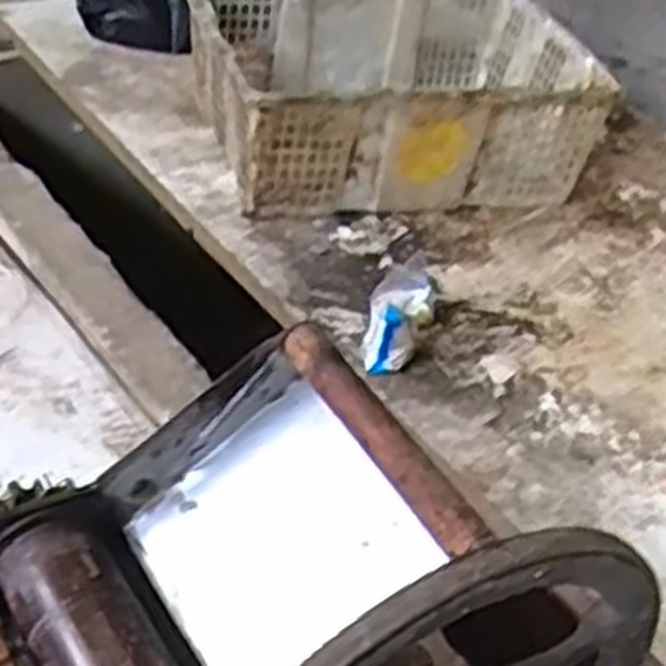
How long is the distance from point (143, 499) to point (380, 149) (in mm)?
754

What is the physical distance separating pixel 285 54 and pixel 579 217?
1.482 feet

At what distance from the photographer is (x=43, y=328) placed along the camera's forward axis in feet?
3.636

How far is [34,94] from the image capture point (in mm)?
1656

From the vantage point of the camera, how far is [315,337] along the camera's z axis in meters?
0.570

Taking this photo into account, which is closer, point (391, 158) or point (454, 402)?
point (454, 402)

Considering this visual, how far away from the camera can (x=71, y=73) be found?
1505 mm

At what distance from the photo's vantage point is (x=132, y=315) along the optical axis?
1.139 m

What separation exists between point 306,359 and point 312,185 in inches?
28.55

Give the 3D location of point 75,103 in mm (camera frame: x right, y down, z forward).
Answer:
(-337, -299, 1448)

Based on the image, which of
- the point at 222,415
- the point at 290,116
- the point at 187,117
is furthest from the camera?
the point at 187,117

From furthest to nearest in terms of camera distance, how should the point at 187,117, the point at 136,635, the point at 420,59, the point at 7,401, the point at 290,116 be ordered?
the point at 420,59 → the point at 187,117 → the point at 290,116 → the point at 7,401 → the point at 136,635

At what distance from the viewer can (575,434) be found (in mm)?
1039

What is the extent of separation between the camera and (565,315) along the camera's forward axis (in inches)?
47.51

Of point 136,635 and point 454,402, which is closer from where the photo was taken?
point 136,635

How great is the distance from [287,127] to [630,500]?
537 millimetres

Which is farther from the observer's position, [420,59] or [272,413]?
[420,59]

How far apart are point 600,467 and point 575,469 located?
0.025m

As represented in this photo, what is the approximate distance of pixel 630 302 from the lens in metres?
1.240

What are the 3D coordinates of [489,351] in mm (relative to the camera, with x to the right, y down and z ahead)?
(162, 20, 1132)

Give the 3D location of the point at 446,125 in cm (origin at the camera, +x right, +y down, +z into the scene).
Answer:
(13.1, -23.8, 127.4)

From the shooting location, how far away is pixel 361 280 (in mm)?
1212

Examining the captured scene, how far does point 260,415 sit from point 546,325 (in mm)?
649
